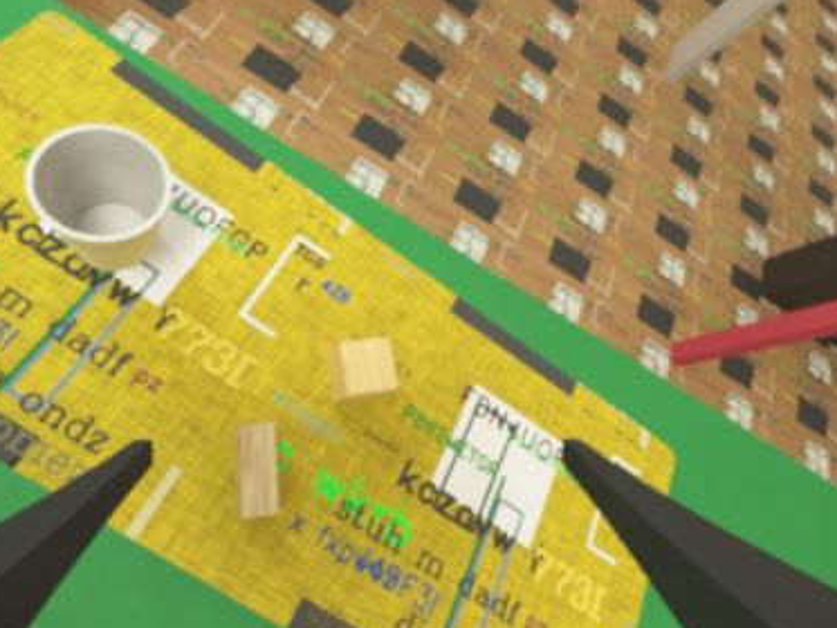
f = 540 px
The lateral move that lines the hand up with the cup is 17cm to the left.
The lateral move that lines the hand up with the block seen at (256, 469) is 6cm to the left.
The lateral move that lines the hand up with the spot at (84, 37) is 20cm to the left.
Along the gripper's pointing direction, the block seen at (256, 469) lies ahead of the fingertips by 17cm.
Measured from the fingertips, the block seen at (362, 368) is 21cm away.
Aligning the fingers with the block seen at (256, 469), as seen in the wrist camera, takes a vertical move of 9cm down.
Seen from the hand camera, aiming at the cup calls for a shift up.
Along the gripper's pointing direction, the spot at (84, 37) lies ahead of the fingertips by 28cm.
